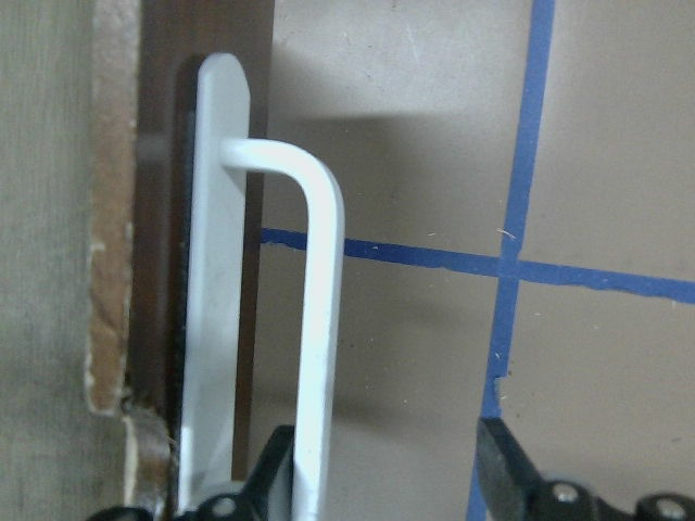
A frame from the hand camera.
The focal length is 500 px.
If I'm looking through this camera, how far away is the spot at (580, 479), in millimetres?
239 mm

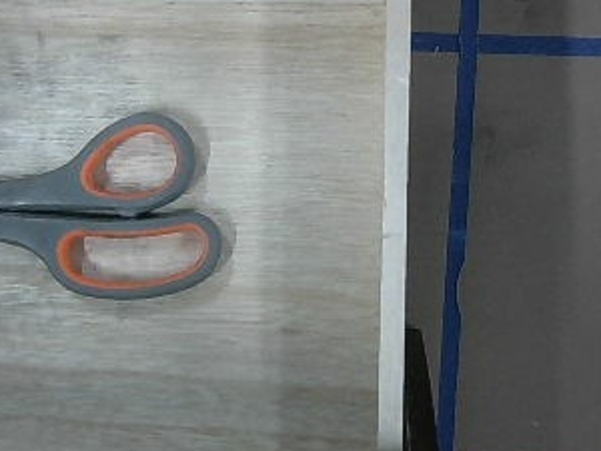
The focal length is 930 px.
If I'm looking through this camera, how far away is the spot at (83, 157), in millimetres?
395 mm

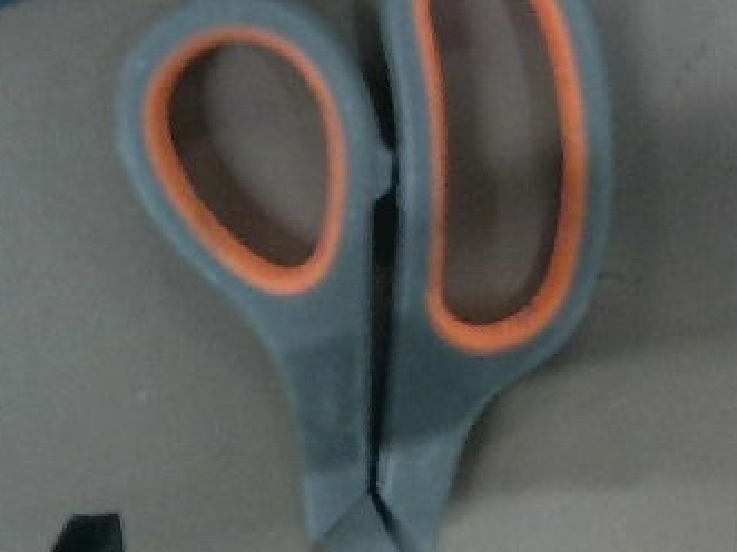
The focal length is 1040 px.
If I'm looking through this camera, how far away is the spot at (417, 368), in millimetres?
172 mm

